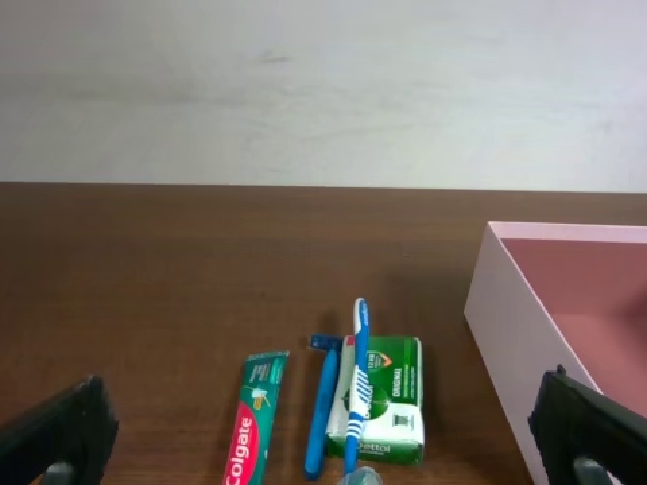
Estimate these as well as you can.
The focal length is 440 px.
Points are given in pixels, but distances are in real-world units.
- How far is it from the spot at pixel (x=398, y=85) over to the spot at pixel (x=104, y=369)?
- 0.458 meters
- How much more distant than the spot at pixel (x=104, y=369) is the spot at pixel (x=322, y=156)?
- 0.287 meters
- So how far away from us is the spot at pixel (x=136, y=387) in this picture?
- 0.306 meters
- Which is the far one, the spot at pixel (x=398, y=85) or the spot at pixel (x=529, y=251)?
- the spot at pixel (x=398, y=85)
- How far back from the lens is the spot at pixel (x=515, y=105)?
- 0.575 meters
